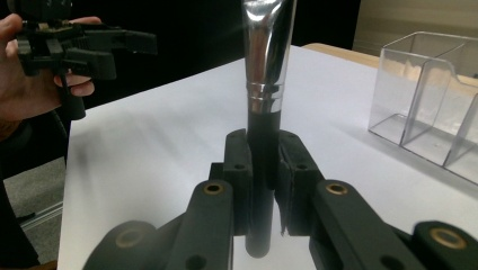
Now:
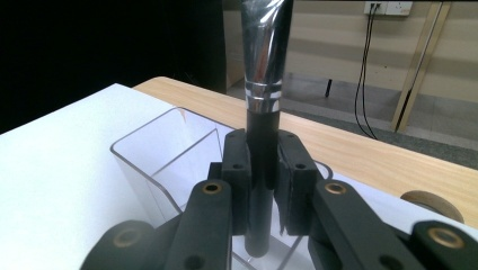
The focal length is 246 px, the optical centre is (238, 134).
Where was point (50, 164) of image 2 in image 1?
hidden
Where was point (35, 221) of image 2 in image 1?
hidden
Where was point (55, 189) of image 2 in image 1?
hidden
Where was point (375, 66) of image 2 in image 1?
out of view
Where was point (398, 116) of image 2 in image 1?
out of view
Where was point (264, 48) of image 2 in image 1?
moved
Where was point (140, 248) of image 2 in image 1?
on the gripper
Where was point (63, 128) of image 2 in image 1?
hidden
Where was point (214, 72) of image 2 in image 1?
hidden
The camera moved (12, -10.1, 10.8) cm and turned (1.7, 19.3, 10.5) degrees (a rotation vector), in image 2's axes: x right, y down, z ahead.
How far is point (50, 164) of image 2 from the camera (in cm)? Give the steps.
Match in image 1: hidden, so can't triangulate
Depth ≈ 31.0 cm
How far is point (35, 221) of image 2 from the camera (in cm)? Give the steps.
Match in image 1: hidden, so can't triangulate
Depth ≈ 24.1 cm
